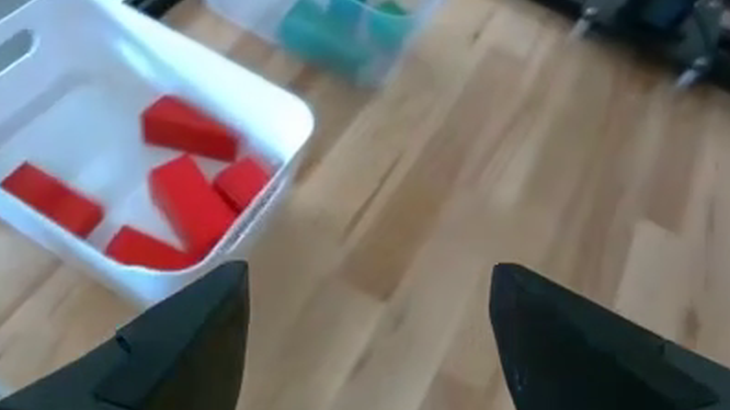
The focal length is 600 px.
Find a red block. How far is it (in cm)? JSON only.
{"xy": [181, 129], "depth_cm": 39.8}
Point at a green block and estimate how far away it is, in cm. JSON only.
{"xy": [388, 24], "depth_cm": 43.1}
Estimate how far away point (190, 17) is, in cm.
50.2
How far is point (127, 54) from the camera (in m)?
0.410
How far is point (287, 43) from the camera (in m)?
0.494
